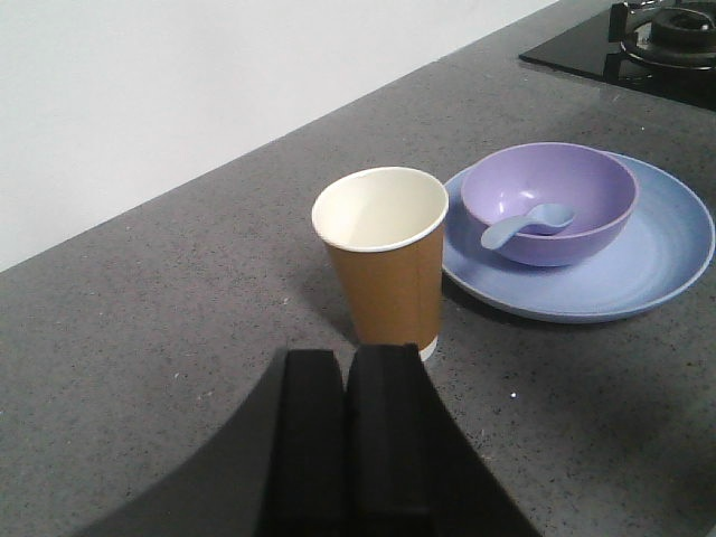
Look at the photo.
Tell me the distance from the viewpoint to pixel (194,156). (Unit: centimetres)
About 67.5 centimetres
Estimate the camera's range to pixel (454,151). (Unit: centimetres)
About 62.6 centimetres
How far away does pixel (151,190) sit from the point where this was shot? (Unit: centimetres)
About 66.2 centimetres
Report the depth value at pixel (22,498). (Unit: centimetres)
About 38.5 centimetres
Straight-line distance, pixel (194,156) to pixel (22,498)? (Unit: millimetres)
About 409 millimetres
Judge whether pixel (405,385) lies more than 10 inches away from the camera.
No
